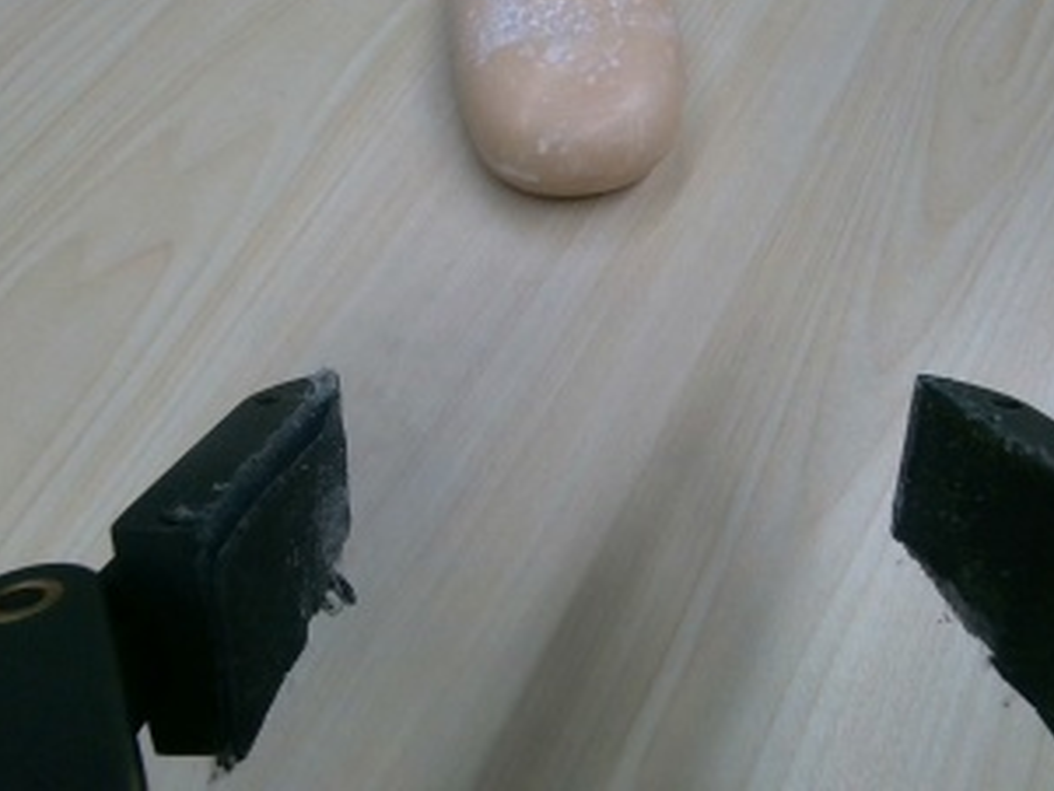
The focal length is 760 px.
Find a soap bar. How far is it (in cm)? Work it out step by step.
Location: (569, 75)
Edge pixels: (453, 73), (681, 73)
Size in the image = 681 - 453 = 228 px
Actual size ≈ 5.5 cm
Depth = focal length * actual size / size in the image = 760 * 5.5 / 228 = 18.3 cm
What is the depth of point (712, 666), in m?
0.15
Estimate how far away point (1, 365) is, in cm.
17.6
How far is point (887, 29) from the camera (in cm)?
21.3
